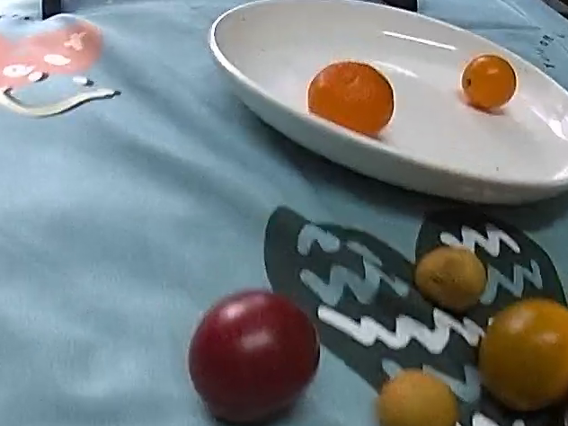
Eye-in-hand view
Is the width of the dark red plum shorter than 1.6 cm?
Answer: no
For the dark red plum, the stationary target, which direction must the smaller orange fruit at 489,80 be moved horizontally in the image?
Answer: left
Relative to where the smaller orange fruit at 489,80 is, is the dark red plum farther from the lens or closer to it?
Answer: closer
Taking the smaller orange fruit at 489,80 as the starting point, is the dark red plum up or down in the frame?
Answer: down
